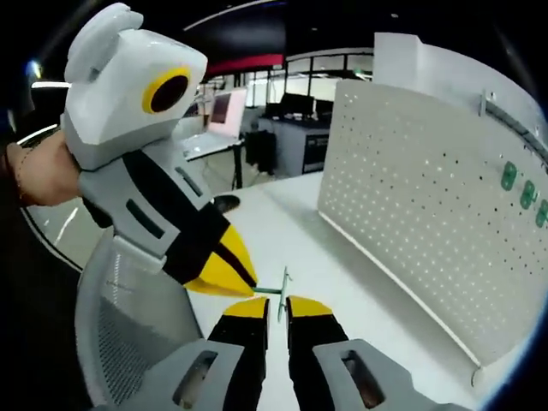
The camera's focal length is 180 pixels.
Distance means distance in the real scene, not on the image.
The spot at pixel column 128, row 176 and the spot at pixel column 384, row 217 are 0.400 metres apart.
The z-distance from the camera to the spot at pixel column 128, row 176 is 0.074 metres.
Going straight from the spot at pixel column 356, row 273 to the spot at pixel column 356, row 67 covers 4.023 metres.
